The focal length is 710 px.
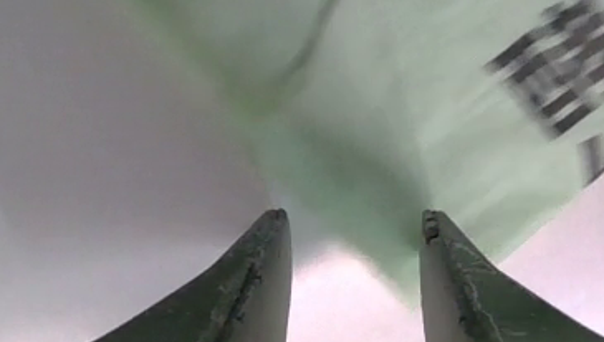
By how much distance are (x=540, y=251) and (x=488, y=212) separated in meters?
0.030

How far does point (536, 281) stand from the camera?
179mm

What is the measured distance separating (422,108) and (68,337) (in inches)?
3.39

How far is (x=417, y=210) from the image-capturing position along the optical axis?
0.156 m

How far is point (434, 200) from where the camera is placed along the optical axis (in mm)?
156

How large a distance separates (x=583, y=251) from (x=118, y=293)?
0.376ft

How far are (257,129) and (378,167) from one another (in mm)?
27

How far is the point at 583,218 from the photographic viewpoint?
0.177 m

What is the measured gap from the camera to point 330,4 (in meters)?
0.138

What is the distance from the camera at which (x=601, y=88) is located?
14.5cm

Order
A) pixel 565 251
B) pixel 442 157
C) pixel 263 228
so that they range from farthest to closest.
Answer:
pixel 565 251, pixel 442 157, pixel 263 228

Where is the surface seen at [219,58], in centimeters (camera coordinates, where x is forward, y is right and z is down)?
(13.9, -1.6, -2.2)

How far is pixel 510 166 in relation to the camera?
15.3 centimetres

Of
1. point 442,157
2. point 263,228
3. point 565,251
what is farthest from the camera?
point 565,251

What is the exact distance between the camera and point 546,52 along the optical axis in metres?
0.145

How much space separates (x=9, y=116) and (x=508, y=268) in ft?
0.387

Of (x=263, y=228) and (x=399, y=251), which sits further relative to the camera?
(x=399, y=251)

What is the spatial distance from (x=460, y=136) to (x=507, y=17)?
2.7 centimetres

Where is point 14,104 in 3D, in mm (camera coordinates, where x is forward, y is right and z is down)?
(133, -52, -12)

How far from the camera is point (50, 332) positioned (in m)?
0.148

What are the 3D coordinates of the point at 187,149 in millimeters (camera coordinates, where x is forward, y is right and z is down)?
(144, -22, -4)

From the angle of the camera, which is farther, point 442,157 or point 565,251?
point 565,251

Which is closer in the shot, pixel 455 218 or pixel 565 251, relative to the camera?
pixel 455 218
